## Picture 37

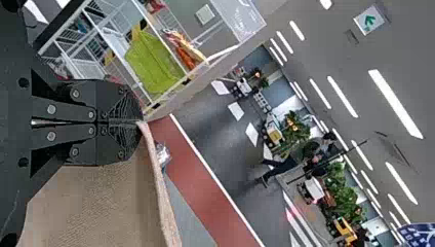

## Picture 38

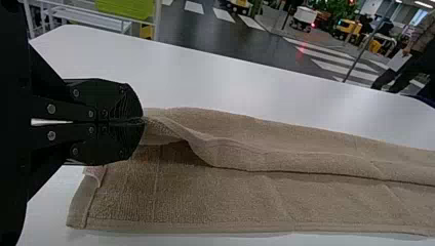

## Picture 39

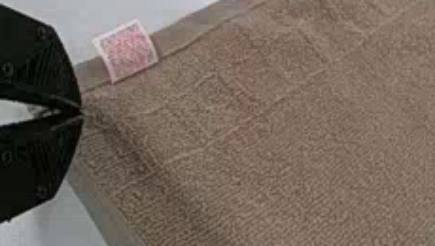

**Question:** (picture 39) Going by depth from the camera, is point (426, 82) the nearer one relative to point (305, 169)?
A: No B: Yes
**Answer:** A: No

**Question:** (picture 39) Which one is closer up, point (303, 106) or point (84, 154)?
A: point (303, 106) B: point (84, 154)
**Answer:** B: point (84, 154)

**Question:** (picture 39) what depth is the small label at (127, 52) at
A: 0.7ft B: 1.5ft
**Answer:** A: 0.7ft

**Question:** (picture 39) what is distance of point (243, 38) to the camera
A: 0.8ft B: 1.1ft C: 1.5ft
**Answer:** A: 0.8ft

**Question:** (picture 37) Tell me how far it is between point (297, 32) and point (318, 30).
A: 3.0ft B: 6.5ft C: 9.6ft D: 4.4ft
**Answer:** D: 4.4ft

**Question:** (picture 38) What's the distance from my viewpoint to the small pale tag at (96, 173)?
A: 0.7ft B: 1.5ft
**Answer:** A: 0.7ft

